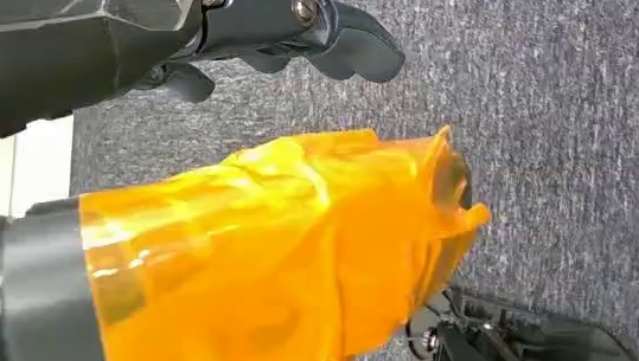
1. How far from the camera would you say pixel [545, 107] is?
48.3 cm
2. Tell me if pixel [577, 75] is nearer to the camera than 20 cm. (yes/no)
no
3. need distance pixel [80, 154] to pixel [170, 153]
26.3 cm
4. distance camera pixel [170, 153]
79.4 cm
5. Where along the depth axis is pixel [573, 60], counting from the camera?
47.1 cm
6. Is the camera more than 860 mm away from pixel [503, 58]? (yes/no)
no
